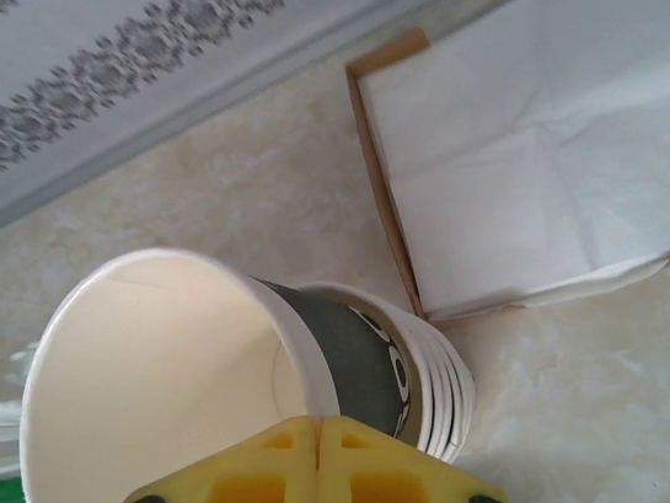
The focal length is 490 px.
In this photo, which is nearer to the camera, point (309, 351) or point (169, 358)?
point (309, 351)

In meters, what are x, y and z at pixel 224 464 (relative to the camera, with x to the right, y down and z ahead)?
(-0.017, 0.032, 0.071)

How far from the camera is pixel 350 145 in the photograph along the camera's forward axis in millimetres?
423

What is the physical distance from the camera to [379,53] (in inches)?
14.44

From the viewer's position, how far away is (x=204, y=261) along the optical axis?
105 mm

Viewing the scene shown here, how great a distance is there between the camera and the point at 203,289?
0.460 ft

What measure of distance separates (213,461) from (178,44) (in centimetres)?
47.0

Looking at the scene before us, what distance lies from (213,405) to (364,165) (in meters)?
0.284

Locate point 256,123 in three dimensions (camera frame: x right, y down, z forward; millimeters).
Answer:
(-77, -125, 472)

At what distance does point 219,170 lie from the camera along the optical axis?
47.7 cm

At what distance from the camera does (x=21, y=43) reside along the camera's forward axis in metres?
0.421

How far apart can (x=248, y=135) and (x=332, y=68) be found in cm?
10.2

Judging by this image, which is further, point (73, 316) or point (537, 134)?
point (537, 134)

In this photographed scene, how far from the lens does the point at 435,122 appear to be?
35.1cm

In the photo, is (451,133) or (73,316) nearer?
(73,316)

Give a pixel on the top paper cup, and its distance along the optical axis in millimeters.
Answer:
[156,365], 150 millimeters

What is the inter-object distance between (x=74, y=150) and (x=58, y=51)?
0.153 m

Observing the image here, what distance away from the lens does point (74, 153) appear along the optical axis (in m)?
0.568
